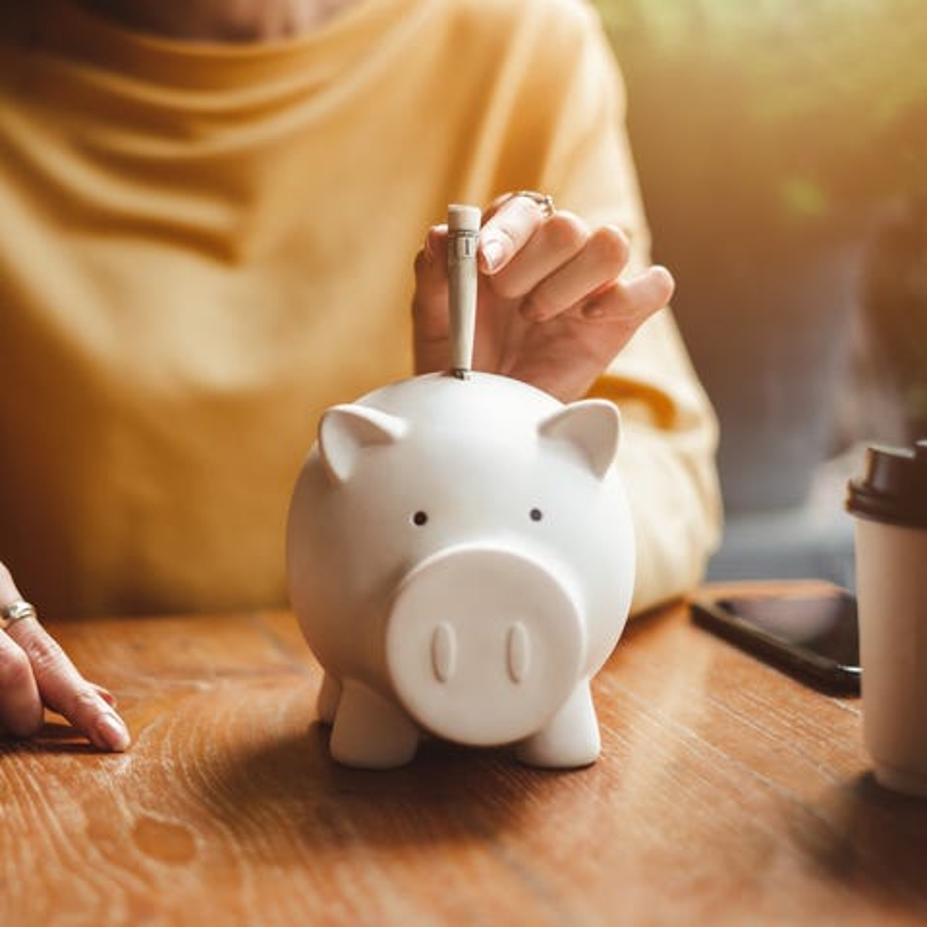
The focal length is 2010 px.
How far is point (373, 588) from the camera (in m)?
0.739
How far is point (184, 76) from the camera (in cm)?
122.5
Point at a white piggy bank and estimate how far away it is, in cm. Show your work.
Pixel: (462, 566)
Endpoints: (454, 740), (474, 373)
Span in pixels = √((474 − 454)² + (740 − 373)²) = 368 px
Real span ≈ 13.6 cm
Distance = focal length × real span / span in pixels = 2010 × 13.6 / 368 = 74.3 cm
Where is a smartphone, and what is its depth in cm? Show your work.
Pixel: (790, 630)
Endpoints: (692, 601), (858, 651)
Span in pixels = √((858 − 692)² + (651 − 601)²) = 173 px
Real span ≈ 8.5 cm
Distance = focal length × real span / span in pixels = 2010 × 8.5 / 173 = 98.8 cm
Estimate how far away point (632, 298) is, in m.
0.913
